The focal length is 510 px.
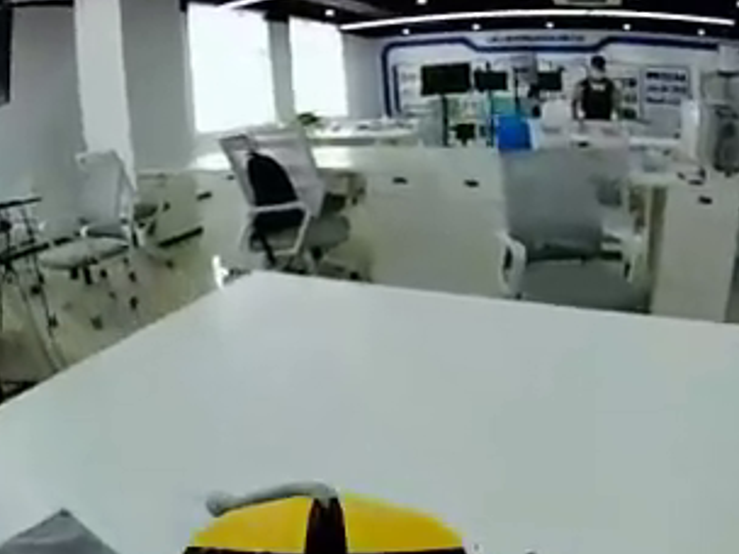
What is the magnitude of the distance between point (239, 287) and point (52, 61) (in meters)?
4.611

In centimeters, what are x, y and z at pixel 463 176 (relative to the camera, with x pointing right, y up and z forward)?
(48.4, 51.2, 256.3)

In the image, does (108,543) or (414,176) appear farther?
(414,176)

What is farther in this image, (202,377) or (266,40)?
(266,40)

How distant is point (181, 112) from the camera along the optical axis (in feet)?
14.472

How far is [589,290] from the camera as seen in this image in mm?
2136

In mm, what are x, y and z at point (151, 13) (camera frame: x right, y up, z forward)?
(-1900, 2385, 3866)

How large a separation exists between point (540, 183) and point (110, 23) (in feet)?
12.271

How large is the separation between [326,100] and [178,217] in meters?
2.734

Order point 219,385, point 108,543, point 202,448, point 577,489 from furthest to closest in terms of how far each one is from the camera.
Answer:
point 219,385
point 202,448
point 577,489
point 108,543

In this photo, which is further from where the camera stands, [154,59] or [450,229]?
[154,59]

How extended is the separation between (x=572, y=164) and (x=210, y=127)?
420.3cm

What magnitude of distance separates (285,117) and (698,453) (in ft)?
19.034

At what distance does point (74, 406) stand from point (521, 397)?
23.94 inches

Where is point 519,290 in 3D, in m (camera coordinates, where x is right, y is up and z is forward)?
(0.564, -0.051, 1.878)

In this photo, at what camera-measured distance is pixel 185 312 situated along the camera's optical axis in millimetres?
939

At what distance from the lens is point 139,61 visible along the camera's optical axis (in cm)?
386.0

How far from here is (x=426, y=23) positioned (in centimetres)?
571.7

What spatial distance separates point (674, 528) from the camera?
1.263 ft

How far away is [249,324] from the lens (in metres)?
0.884

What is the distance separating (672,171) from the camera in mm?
2402

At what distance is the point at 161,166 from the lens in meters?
4.256

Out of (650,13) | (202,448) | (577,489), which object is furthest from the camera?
(650,13)
